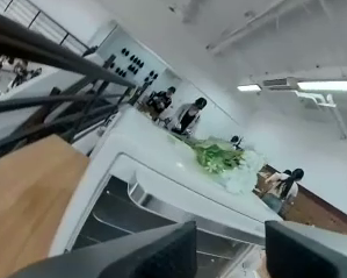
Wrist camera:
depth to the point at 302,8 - 1.85 metres.
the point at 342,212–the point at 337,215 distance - 0.13 metres.
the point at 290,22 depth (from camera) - 2.28 metres.
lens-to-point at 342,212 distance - 2.12 metres.
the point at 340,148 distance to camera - 2.68 metres.
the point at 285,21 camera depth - 2.36 metres.
